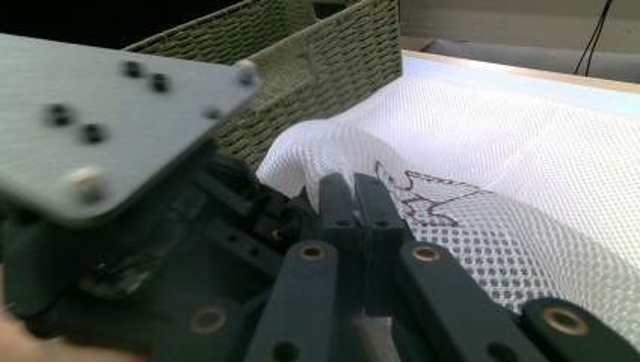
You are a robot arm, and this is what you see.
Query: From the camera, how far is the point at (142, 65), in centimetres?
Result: 6.2
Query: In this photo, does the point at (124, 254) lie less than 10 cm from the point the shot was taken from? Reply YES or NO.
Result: YES
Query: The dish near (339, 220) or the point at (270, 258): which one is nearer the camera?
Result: no dish in view
